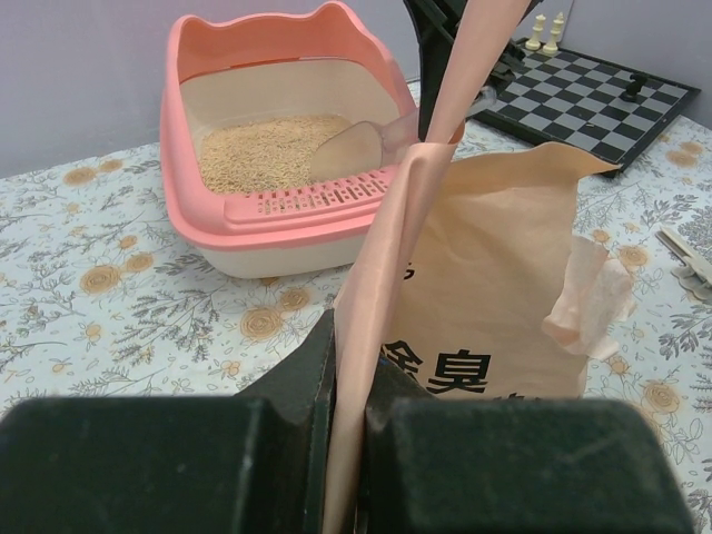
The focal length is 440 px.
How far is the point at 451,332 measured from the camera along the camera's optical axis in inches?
5.94

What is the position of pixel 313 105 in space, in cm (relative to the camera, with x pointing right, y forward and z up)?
(-5.1, 65.2, 24.9)

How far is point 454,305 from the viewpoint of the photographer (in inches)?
5.72

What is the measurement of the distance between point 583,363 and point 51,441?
169 mm

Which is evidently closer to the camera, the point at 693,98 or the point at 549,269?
the point at 549,269

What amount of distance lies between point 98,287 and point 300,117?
0.374 meters

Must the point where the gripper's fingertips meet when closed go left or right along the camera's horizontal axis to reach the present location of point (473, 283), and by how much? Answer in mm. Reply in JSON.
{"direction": "right", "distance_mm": 42}

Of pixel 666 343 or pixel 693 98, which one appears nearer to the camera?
pixel 666 343

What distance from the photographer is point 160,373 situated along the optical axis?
377 mm

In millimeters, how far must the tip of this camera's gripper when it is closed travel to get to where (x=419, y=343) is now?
28

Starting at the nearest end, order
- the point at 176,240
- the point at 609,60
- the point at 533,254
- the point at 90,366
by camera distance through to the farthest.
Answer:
1. the point at 533,254
2. the point at 90,366
3. the point at 176,240
4. the point at 609,60

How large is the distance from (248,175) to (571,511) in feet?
1.763

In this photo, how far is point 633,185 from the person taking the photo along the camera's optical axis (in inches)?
22.00

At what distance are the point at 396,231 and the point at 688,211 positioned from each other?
596 millimetres

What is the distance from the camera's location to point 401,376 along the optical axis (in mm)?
91

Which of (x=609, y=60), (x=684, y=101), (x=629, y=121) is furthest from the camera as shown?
(x=609, y=60)

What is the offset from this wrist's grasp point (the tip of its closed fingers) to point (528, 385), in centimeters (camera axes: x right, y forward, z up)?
(7.0, 1.5, -2.5)

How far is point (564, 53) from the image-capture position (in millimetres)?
786

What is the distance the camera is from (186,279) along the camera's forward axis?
1.472 feet

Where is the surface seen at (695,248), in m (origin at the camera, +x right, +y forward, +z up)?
(0.391, 0.483, 0.025)

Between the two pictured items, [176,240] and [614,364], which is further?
[176,240]

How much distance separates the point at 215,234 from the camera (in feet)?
1.221

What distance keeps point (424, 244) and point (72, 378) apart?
1.206 ft

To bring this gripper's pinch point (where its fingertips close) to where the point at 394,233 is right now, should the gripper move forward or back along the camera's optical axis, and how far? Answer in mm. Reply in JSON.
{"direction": "back", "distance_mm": 58}

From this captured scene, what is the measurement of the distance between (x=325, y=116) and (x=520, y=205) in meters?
0.576

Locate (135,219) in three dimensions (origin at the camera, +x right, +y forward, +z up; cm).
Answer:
(-25.0, 51.1, 6.1)

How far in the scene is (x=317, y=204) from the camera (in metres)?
0.386
